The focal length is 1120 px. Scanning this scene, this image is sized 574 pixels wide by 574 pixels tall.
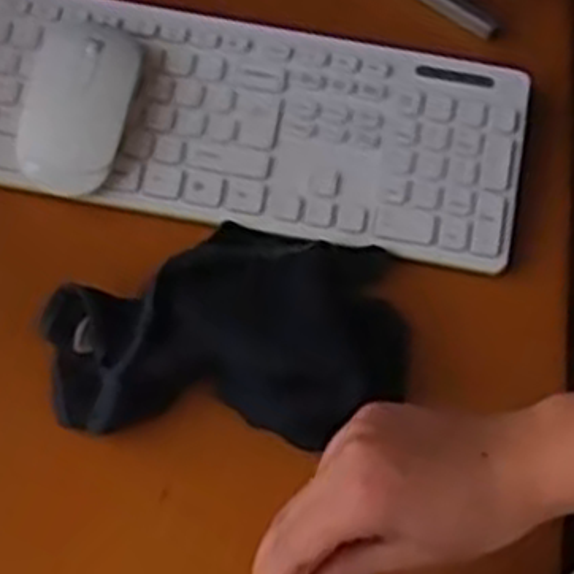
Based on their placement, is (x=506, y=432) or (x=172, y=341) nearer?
(x=506, y=432)

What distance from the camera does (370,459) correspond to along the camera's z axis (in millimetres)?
474

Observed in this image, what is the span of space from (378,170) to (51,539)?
28.7 centimetres

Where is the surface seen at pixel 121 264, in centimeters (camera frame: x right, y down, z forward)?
(-9.6, -1.3, 64.3)

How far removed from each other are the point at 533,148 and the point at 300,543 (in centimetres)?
33.3

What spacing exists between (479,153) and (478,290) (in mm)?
84

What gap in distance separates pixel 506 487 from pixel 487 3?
37.3 centimetres

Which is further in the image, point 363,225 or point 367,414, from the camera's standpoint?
point 363,225

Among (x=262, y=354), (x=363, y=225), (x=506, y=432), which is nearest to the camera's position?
(x=506, y=432)

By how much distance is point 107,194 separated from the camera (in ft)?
2.155

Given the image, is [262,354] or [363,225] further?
[363,225]

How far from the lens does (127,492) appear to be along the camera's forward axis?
2.020 feet

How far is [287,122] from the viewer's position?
67.8cm

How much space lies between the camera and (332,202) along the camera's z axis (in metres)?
0.666

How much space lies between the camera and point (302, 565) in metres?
0.478

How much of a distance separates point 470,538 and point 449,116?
292mm

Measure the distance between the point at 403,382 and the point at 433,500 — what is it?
0.498ft

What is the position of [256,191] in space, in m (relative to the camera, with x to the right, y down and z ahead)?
(-0.019, -0.056, 0.664)

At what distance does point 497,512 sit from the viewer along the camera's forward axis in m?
0.478

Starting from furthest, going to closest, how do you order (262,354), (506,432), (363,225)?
(363,225), (262,354), (506,432)

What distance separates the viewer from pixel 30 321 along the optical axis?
634 mm

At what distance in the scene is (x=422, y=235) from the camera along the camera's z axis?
662 millimetres

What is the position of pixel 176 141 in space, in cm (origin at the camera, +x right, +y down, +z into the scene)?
(-6.6, -8.6, 66.7)
